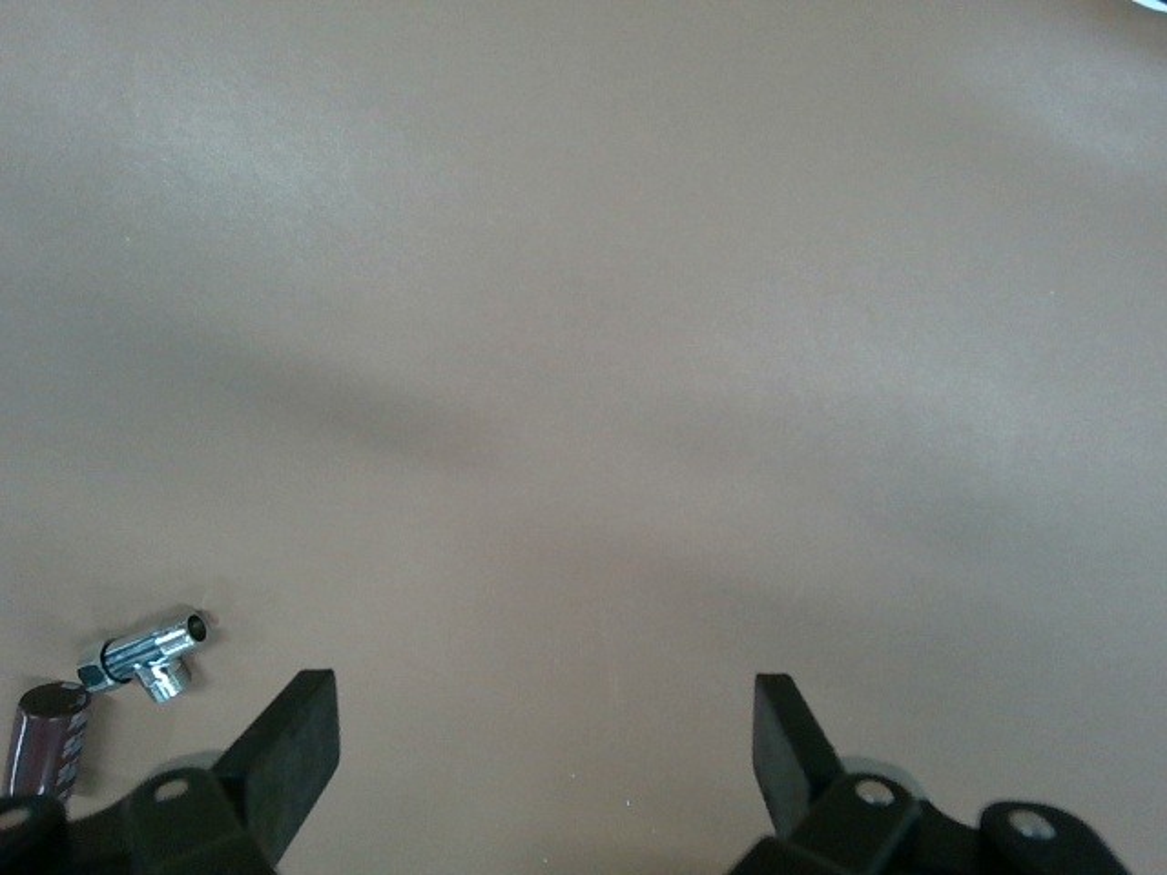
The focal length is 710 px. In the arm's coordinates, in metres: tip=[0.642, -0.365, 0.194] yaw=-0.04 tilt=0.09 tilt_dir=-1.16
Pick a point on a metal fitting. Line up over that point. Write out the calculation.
Metal fitting: at (148, 655)
Spot straight below the gripper: (553, 502)
Error right in the picture ≈ -0.204 m
Error up in the picture ≈ -0.070 m
Picture right, in the arm's axes = (cos(yaw), sin(yaw)) = (cos(-0.04), sin(-0.04)) = (0.999, -0.040)
Picture up, in the arm's axes = (-sin(yaw), cos(yaw)) = (0.040, 0.999)
Move = error right * picture right + error up * picture up = -0.204 * (0.999, -0.040) + (-0.070) * (0.040, 0.999) = (-0.207, -0.062) m
Target = tip + move = (0.642, -0.365) + (-0.207, -0.062) = (0.435, -0.427) m
Length of the move = sqrt((-0.207)^2 + (-0.062)^2) = 0.216 m
Already lined up (within 0.02 m)? 0.216 >= 0.02, so no
